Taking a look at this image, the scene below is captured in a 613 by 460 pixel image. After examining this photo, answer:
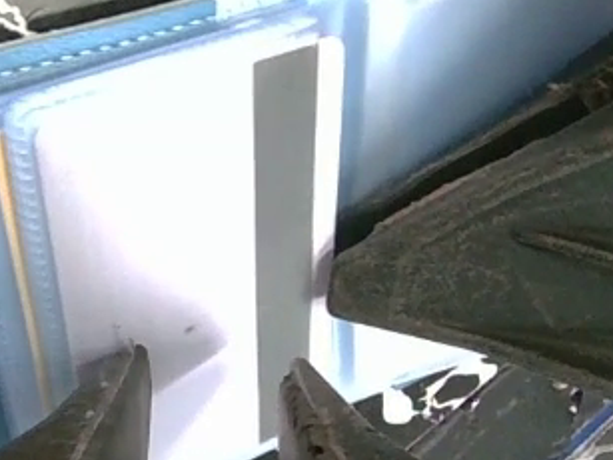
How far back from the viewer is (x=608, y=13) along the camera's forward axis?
177 mm

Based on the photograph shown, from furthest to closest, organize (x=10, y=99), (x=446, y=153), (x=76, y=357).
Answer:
(x=446, y=153) > (x=76, y=357) > (x=10, y=99)

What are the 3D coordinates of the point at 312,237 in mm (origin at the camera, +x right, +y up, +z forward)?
(1, -1, 159)

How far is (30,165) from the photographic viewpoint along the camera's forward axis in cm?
11.9

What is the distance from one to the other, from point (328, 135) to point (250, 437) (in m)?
0.066

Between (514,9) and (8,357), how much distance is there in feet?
0.356

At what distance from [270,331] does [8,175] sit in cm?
6.4

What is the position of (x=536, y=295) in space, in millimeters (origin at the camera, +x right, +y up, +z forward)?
(40, -11, 155)

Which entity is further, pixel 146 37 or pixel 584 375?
pixel 584 375

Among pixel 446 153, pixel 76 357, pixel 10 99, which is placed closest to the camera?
pixel 10 99

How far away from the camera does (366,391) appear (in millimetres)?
194

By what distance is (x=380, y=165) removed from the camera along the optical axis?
16.5 cm

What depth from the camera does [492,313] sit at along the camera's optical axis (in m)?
0.157

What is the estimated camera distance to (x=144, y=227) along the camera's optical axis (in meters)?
0.135

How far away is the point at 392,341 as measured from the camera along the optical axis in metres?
0.187

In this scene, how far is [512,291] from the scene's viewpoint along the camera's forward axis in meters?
0.155

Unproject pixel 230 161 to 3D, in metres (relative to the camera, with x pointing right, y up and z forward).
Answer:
(-0.012, 0.011, 0.139)

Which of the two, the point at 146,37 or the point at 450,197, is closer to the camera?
the point at 146,37

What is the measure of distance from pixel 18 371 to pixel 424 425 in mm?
134

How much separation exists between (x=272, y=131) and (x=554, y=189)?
0.047 m

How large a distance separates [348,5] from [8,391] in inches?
3.31

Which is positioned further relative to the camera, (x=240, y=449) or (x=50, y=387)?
(x=240, y=449)

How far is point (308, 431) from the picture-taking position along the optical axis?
0.106m
